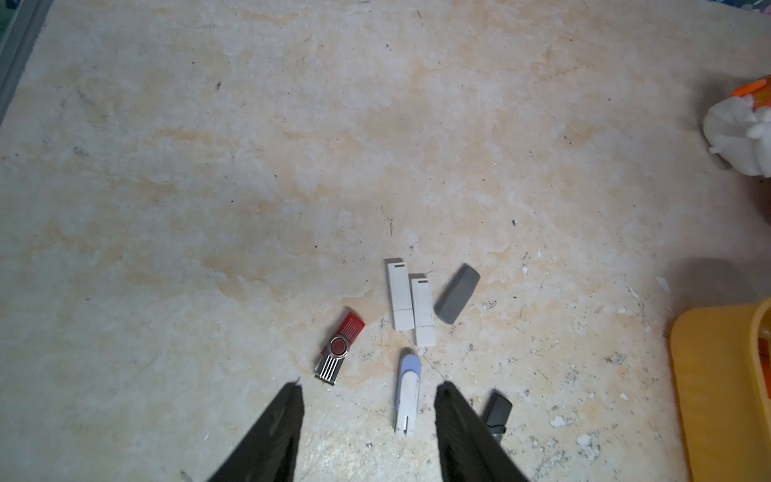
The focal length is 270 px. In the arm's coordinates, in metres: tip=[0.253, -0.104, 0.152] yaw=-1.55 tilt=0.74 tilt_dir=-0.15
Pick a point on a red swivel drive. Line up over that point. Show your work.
Red swivel drive: at (339, 346)
Going straight down, the gripper lands at: (351, 351)
Offset right in the picture: about -0.009 m
Offset up in the picture: about 0.004 m
Picture right, in the arm's axes = (cos(yaw), sin(yaw)) = (cos(-1.55), sin(-1.55)) = (0.021, -1.000)
Picture up, in the arm's axes = (-sin(yaw), cos(yaw)) = (1.000, 0.021)
Move = offset right * picture right + offset up * picture up = -0.009 * (0.021, -1.000) + 0.004 * (1.000, 0.021) = (0.004, 0.009) m
New position = tip + move = (0.253, -0.104) + (0.004, 0.009) = (0.257, -0.095) m
Distance to move = sqrt(0.004^2 + 0.009^2) = 0.010 m
Already lined up (within 0.02 m)? 0.010 < 0.02, so yes
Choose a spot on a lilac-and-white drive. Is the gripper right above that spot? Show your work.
Lilac-and-white drive: at (408, 397)
Going straight down, the gripper lands at: (351, 351)
Offset right in the picture: about 0.047 m
Offset up in the picture: about -0.033 m
Picture right, in the arm's axes = (cos(yaw), sin(yaw)) = (cos(-1.55), sin(-1.55)) = (0.021, -1.000)
Picture up, in the arm's axes = (-sin(yaw), cos(yaw)) = (1.000, 0.021)
Move = offset right * picture right + offset up * picture up = 0.047 * (0.021, -1.000) + (-0.033) * (1.000, 0.021) = (-0.032, -0.048) m
New position = tip + move = (0.253, -0.104) + (-0.032, -0.048) = (0.221, -0.152) m
Distance to move = sqrt((-0.032)^2 + (-0.048)^2) = 0.058 m
Lined up (within 0.02 m)? 0.058 >= 0.02, so no
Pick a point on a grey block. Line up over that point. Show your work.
Grey block: at (458, 294)
Going straight down, the gripper lands at: (351, 351)
Offset right in the picture: about 0.097 m
Offset up in the picture: about 0.044 m
Picture right, in the arm's axes = (cos(yaw), sin(yaw)) = (cos(-1.55), sin(-1.55)) = (0.021, -1.000)
Picture up, in the arm's axes = (-sin(yaw), cos(yaw)) = (1.000, 0.021)
Move = offset right * picture right + offset up * picture up = 0.097 * (0.021, -1.000) + 0.044 * (1.000, 0.021) = (0.046, -0.096) m
New position = tip + move = (0.253, -0.104) + (0.046, -0.096) = (0.299, -0.200) m
Distance to move = sqrt(0.046^2 + (-0.096)^2) = 0.106 m
Already lined up (within 0.02 m)? 0.106 >= 0.02, so no
